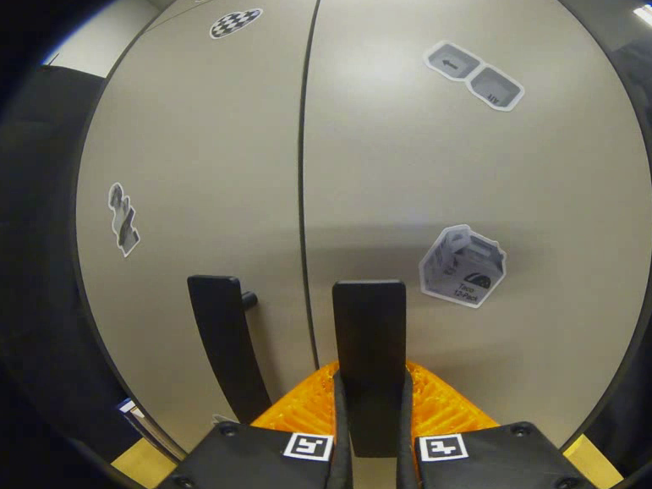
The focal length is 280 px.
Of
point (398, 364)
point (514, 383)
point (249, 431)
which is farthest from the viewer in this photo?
point (514, 383)

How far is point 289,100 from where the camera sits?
134mm

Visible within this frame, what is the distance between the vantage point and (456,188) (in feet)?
0.41

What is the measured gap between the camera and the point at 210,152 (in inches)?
5.75

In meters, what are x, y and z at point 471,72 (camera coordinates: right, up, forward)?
(0.079, 0.118, 0.112)

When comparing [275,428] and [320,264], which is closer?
[275,428]

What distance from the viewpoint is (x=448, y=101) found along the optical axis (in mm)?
118

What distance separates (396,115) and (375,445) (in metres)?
0.21

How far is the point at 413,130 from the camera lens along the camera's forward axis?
0.407 ft

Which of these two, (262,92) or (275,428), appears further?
(262,92)

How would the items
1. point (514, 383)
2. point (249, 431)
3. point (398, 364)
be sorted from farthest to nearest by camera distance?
point (514, 383) > point (398, 364) > point (249, 431)

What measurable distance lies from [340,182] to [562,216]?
13.1 centimetres

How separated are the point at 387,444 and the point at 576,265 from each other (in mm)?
169

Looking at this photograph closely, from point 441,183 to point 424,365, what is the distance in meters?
0.12

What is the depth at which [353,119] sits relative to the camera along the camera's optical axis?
0.13 metres

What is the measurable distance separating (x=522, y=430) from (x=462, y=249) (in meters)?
0.10

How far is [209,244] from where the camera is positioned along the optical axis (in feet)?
0.50

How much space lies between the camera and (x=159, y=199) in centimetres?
15.7

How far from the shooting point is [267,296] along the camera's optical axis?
149 millimetres

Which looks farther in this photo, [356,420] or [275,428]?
[356,420]

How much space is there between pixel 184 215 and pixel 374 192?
0.12m

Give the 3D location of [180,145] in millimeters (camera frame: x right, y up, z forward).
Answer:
(-99, 72, 150)

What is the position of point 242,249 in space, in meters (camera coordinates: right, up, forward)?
(-0.048, -0.003, 0.148)
